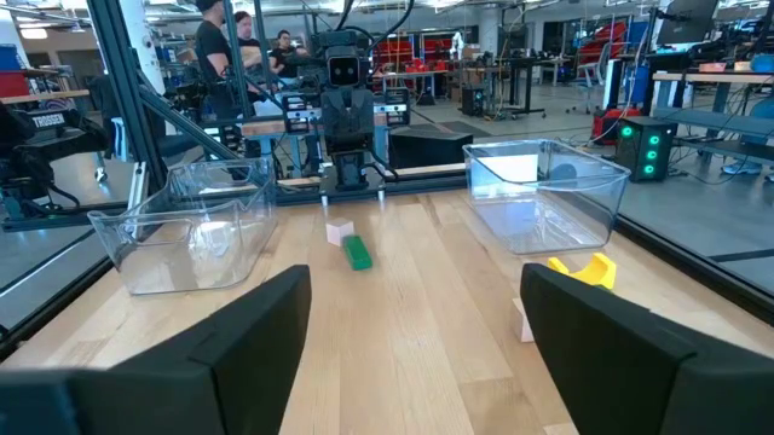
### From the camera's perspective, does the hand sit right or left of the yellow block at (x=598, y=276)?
left

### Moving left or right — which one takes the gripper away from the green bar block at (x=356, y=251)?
right

